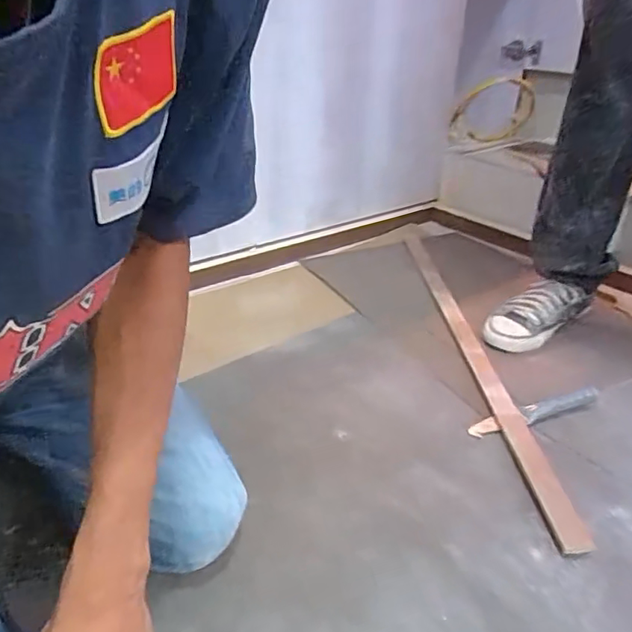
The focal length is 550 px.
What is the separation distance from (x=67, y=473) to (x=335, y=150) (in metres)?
0.938

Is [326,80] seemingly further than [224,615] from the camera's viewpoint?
Yes

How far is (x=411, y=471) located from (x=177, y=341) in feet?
1.302

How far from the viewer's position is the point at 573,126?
32.53 inches

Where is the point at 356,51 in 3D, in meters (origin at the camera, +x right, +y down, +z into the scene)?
(0.087, -0.568, 1.172)

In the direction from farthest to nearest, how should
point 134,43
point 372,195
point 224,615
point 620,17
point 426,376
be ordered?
point 372,195 → point 426,376 → point 620,17 → point 224,615 → point 134,43

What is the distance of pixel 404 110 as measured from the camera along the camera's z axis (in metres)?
1.287

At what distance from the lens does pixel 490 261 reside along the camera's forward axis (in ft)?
4.959

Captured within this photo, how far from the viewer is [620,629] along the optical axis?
1.693 ft

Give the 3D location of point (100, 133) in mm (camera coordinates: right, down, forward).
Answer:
(-97, -82, 246)

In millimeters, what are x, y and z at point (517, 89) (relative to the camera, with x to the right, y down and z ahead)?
(583, -656, 1578)

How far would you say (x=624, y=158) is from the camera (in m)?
0.828

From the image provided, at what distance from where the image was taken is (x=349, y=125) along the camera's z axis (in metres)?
1.228

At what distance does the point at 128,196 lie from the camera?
0.276 m

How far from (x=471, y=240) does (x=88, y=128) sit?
144.1 cm

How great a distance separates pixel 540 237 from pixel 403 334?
11.46 inches

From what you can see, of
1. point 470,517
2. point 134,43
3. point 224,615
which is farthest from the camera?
point 470,517

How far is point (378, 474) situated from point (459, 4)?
1081mm

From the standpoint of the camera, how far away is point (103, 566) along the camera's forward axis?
33.6cm

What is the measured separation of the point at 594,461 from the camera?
758 millimetres

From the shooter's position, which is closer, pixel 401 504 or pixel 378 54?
pixel 401 504

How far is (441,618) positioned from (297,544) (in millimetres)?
162

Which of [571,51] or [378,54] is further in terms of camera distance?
[571,51]
